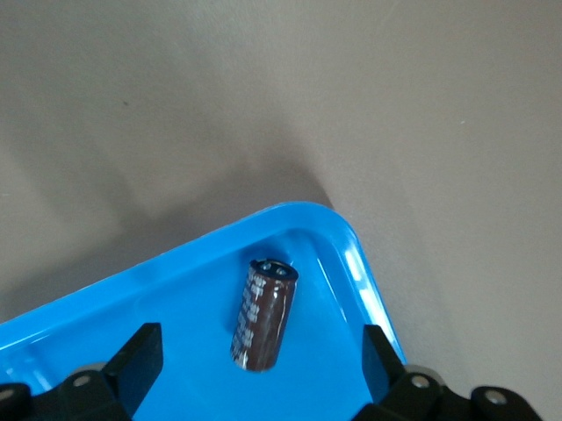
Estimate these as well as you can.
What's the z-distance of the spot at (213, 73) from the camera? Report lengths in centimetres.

Looks like 18.7 cm.

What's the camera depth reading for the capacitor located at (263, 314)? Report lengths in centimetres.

Close to 19.0 cm.

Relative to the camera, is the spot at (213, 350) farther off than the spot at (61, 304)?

Yes

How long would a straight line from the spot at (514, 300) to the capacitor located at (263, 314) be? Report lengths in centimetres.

The distance is about 17.4 cm.

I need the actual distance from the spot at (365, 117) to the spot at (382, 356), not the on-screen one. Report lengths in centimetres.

About 13.2 cm.

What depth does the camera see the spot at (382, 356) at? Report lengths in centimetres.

Its depth is about 12.0 cm.

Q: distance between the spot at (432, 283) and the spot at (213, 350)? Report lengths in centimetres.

roughly 15.2 cm

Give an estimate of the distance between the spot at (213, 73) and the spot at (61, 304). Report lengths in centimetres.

Approximately 15.0 cm.

